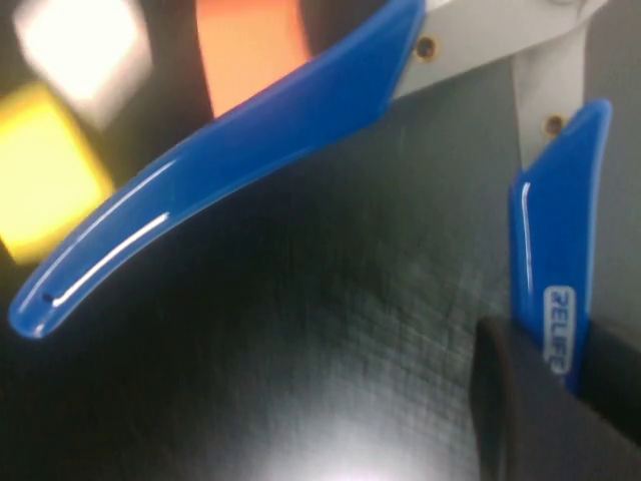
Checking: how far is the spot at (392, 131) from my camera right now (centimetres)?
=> 25.5 centimetres
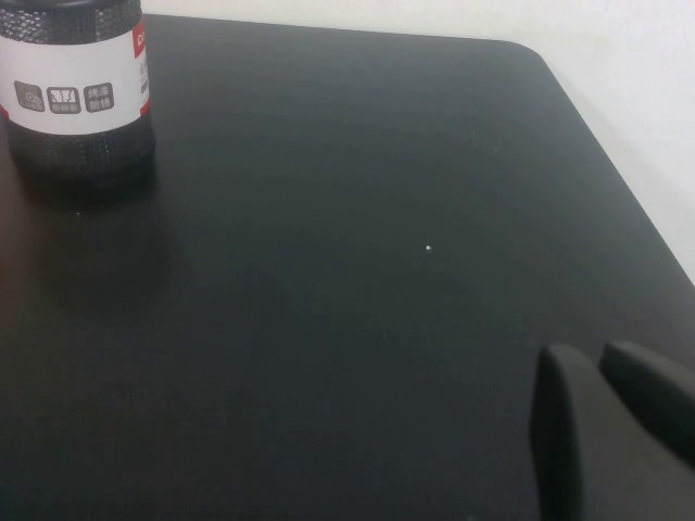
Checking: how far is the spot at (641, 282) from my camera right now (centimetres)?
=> 36.2 centimetres
